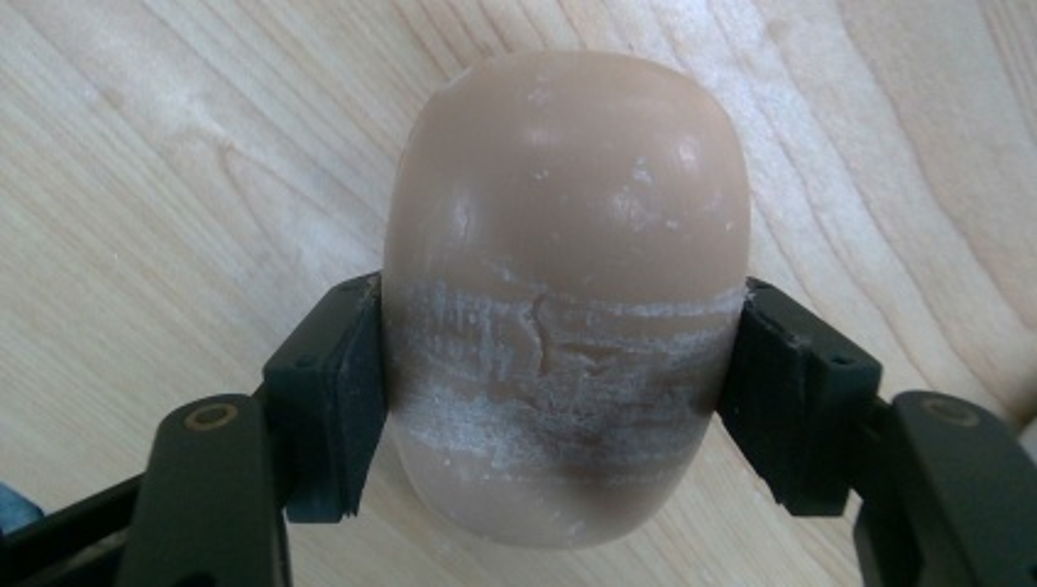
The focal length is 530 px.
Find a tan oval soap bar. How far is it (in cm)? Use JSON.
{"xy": [566, 240], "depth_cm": 7.1}
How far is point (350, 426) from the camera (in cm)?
7.5
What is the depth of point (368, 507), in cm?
15.2
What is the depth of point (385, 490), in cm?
14.9
